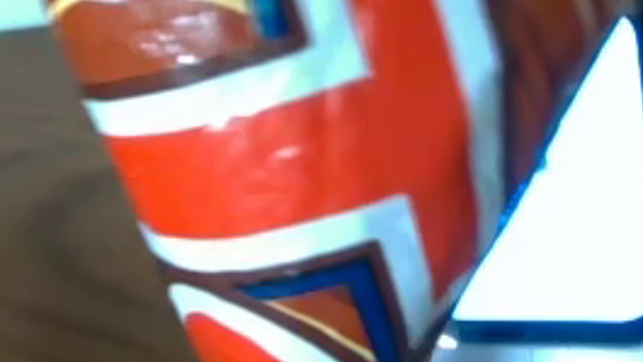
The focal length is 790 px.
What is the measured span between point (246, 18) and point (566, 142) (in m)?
0.145

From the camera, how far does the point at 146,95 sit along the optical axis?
61 millimetres

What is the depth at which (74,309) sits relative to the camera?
32.6 centimetres

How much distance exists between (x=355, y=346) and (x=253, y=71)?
2.4 cm

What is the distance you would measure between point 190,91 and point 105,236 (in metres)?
0.284

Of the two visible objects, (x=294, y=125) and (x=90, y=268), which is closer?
(x=294, y=125)

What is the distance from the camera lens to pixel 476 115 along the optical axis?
6.6 centimetres

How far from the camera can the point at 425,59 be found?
6.4 cm

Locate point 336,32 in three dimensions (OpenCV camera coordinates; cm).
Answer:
(0.1, -1.2, 6.1)

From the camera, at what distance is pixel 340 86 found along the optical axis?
0.203 ft

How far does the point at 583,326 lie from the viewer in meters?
0.188

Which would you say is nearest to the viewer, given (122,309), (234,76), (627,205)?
(234,76)

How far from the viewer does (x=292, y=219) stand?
6.3cm

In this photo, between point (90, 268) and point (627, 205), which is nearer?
point (627, 205)

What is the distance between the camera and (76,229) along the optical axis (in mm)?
339

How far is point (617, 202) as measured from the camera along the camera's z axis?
0.609 ft

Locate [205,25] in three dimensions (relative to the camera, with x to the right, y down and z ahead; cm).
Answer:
(-0.9, -1.2, 6.0)

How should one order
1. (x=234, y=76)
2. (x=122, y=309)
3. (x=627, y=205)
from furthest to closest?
(x=122, y=309)
(x=627, y=205)
(x=234, y=76)

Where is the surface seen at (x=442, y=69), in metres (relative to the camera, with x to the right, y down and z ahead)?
(0.010, -0.009, 0.064)

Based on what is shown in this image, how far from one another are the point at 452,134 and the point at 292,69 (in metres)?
0.015

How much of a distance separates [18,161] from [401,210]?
0.336 m

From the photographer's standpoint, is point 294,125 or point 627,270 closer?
point 294,125
